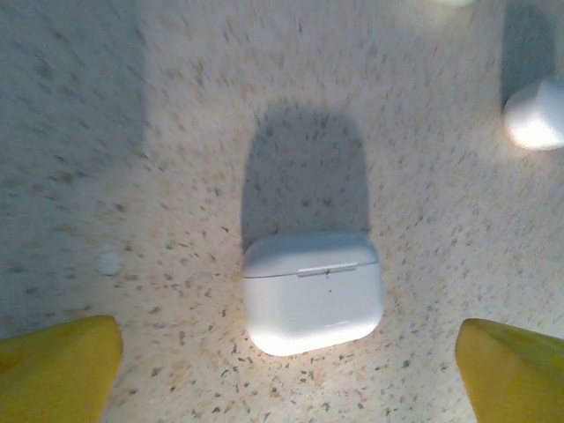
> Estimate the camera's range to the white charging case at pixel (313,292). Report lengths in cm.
12.5 cm.
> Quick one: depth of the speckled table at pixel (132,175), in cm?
12.6 cm.
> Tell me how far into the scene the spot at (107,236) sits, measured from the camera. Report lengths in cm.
11.9 cm.
